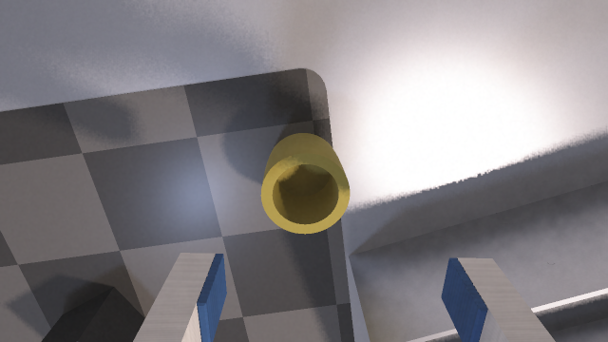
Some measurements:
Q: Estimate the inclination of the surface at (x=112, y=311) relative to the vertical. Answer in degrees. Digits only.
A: 0
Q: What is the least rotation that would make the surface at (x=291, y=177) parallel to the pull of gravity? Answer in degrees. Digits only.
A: 90
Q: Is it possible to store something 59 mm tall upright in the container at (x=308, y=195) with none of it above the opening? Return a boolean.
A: False
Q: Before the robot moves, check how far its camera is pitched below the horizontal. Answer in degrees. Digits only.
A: 68
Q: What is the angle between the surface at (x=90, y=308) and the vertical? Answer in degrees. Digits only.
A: 0
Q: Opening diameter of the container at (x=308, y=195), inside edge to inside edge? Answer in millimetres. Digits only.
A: 28
